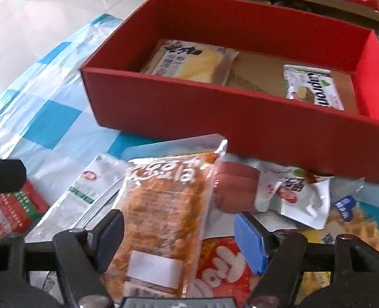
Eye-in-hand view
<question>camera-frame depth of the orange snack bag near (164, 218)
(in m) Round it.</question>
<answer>Roughly 0.18 m.</answer>
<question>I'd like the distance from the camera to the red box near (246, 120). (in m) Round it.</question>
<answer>Roughly 0.22 m.</answer>
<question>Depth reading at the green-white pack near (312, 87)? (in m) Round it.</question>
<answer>Roughly 0.28 m.</answer>
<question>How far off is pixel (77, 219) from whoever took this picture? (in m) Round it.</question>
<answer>Roughly 0.21 m.</answer>
